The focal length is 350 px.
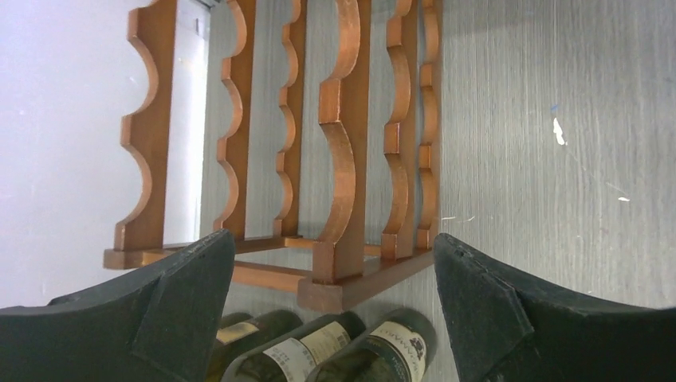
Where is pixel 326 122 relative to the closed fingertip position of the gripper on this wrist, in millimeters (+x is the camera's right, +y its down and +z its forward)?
(-4, -59, 49)

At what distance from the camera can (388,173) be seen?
45.5cm

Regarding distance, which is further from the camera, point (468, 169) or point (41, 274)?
point (41, 274)

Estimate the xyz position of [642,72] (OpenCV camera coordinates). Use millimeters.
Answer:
(301, -120, 336)

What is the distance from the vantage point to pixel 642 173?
33.3cm

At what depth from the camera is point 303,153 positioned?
520 millimetres

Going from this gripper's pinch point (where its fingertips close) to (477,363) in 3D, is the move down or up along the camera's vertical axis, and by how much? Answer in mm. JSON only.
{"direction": "down", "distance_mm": 31}

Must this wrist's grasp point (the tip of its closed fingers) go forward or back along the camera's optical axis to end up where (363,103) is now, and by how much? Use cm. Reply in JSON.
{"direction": "forward", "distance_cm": 6.6}

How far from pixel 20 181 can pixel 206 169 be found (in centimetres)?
25.4

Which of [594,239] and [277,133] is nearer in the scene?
[594,239]

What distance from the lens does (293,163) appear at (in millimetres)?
496

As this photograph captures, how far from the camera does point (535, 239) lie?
1.222 feet

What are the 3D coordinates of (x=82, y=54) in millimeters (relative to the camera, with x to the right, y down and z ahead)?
(-364, -198, 486)

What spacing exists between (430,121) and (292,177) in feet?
0.672

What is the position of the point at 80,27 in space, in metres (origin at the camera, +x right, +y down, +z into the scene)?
(-0.365, -0.235, 0.482)

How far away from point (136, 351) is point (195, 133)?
2.040 ft

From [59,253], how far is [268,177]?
30.1 centimetres

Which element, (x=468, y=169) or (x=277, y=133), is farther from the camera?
(x=277, y=133)

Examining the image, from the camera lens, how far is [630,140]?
1.110 ft

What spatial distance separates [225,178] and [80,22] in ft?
0.974

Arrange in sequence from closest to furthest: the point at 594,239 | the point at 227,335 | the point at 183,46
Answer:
1. the point at 594,239
2. the point at 227,335
3. the point at 183,46

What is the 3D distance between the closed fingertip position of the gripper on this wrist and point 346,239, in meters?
0.056

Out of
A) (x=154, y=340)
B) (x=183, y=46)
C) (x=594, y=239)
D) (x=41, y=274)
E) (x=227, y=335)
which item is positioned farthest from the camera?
(x=183, y=46)

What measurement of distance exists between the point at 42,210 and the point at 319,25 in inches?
18.07

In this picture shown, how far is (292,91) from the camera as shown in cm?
48.7

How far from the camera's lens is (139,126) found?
295 millimetres

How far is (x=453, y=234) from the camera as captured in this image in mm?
414
